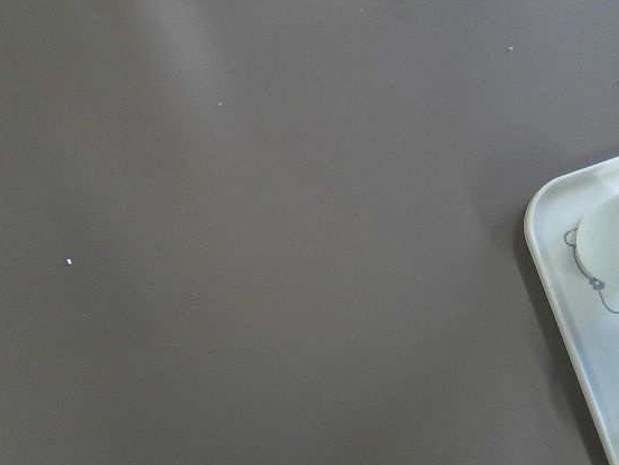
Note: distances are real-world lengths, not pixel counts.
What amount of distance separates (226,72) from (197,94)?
0.96 inches

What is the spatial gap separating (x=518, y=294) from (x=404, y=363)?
3.50 inches

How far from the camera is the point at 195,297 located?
327 millimetres

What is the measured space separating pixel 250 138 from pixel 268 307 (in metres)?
0.111

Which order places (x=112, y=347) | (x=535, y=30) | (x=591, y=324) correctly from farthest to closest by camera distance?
(x=535, y=30), (x=591, y=324), (x=112, y=347)

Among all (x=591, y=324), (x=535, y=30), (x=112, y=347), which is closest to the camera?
(x=112, y=347)

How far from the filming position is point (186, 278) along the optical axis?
32.8 centimetres

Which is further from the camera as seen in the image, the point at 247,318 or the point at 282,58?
the point at 282,58

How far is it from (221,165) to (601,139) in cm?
26.0

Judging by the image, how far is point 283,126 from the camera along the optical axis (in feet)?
1.130

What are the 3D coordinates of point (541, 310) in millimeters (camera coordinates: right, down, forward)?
(153, 52, 343)

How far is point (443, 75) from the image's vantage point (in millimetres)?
357

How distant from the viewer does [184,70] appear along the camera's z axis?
0.344m

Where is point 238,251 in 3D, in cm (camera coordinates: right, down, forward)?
(-4.5, 1.2, 33.3)

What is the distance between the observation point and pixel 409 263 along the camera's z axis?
1.115ft

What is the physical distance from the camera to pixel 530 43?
0.364 metres

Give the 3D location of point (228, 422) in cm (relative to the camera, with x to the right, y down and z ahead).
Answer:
(-5.0, 11.8, 32.0)

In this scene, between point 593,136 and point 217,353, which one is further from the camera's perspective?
point 593,136

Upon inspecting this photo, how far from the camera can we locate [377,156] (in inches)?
13.65

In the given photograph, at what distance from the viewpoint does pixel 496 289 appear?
1.123 ft

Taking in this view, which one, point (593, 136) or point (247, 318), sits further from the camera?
point (593, 136)

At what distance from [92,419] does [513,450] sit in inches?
10.42

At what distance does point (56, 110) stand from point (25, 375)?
0.549 ft
